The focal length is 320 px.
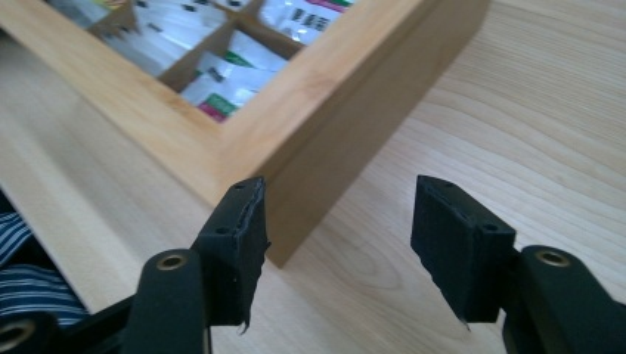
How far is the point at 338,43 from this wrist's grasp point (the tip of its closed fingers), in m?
0.06

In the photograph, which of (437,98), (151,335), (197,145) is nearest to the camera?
(151,335)

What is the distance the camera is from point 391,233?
0.18 meters

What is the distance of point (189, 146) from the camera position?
0.371ft

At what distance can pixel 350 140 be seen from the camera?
15.5 cm

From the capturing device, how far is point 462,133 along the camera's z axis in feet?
0.65

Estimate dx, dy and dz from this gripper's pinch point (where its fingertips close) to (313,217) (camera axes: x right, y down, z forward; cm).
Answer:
(-0.8, 1.3, 6.0)

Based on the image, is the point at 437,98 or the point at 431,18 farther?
the point at 437,98

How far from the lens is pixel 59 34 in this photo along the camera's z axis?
157 millimetres

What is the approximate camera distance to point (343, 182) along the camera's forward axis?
17.8cm

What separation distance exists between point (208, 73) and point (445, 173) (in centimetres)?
14.3

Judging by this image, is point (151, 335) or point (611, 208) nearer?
point (151, 335)

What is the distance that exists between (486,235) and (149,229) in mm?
189

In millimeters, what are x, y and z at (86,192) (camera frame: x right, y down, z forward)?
(-154, 10, 217)

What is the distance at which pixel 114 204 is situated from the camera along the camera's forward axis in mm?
209

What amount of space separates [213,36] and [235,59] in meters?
0.01

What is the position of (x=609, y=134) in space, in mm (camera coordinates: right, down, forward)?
(173, -25, 186)

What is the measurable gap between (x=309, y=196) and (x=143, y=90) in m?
0.08

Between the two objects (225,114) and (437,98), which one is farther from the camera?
(437,98)

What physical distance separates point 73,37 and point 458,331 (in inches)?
9.13

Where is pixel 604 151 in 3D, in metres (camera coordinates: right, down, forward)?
(0.167, -0.015, 0.182)

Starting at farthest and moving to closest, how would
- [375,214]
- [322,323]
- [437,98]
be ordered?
[437,98] > [375,214] > [322,323]

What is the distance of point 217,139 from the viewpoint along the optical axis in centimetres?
11.2

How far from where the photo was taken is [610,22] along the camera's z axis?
224 mm

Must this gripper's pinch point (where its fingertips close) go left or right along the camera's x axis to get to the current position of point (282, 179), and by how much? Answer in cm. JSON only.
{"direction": "left", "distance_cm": 2.0}

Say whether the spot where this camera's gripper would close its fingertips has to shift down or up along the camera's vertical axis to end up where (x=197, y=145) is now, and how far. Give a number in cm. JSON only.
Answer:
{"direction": "up", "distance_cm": 2.0}

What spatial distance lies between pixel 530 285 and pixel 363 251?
115mm
